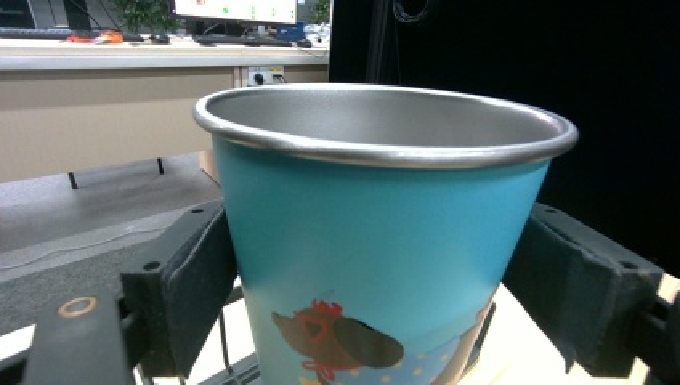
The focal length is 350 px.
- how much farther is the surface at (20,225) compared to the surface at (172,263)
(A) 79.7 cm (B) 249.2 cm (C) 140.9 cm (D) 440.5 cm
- C
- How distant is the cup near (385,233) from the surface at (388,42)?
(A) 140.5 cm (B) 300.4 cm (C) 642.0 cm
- A
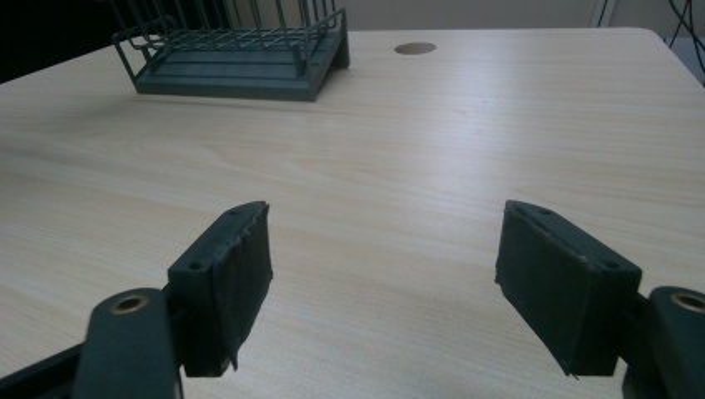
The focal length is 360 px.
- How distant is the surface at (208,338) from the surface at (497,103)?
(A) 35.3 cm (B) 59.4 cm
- A
